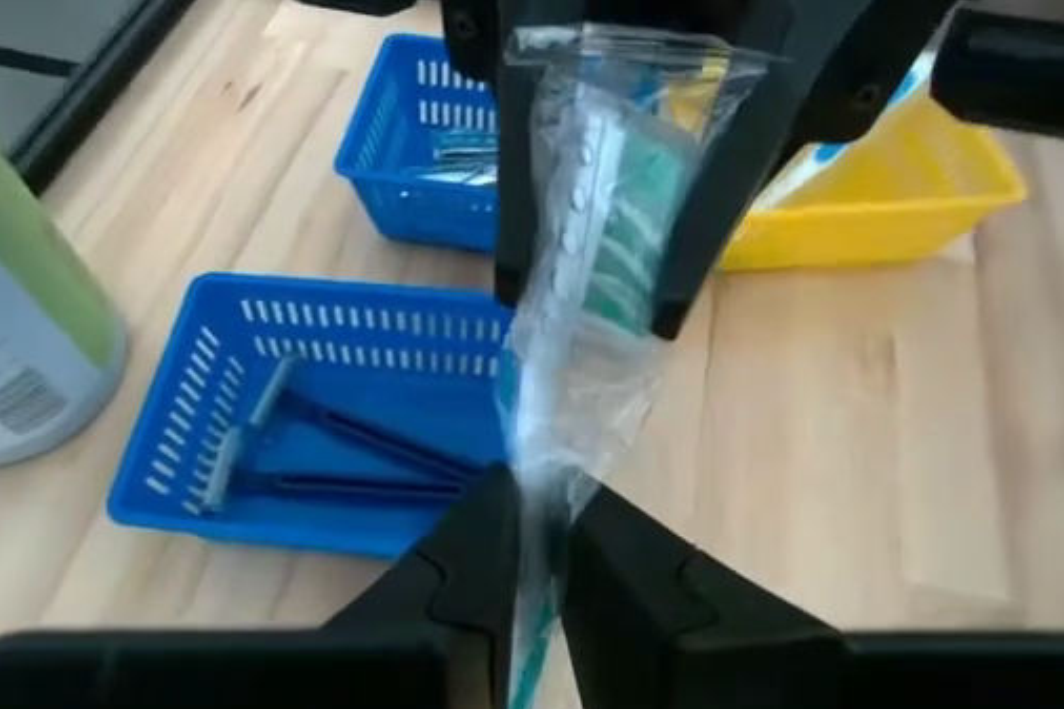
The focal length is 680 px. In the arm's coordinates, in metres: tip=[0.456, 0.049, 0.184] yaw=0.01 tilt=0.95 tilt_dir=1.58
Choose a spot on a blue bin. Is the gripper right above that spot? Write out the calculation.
Blue bin: at (421, 99)
Where the gripper would land: (535, 501)
Gap right in the image ~ -0.041 m
Gap up in the image ~ 0.316 m
Image right, in the arm's axes = (cos(yaw), sin(yaw)) = (cos(0.01), sin(0.01)) = (1.000, 0.010)
Image up, in the arm's axes = (-sin(yaw), cos(yaw)) = (-0.010, 1.000)
Move = gap right * image right + gap up * image up = -0.041 * (1.000, 0.010) + 0.316 * (-0.010, 1.000) = (-0.044, 0.316) m
New position = tip + move = (0.456, 0.049) + (-0.044, 0.316) = (0.412, 0.365) m
Length of the move = sqrt((-0.044)**2 + 0.316**2) = 0.319 m
Lined up (within 0.02 m)? 0.319 >= 0.02, so no
